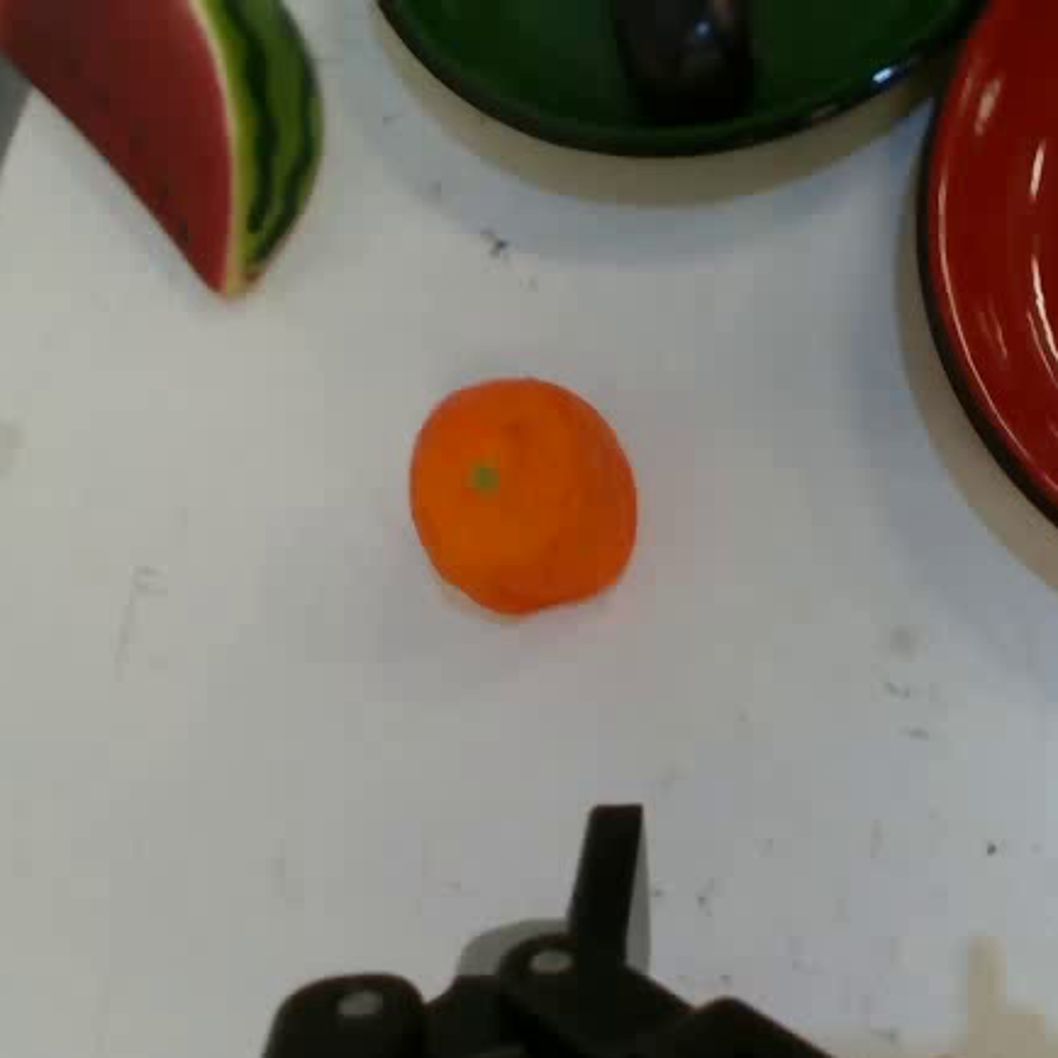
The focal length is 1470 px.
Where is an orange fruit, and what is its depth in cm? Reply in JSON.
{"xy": [525, 481], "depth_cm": 39.3}
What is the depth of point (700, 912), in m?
0.411
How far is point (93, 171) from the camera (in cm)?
50.8
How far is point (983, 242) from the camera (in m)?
0.405
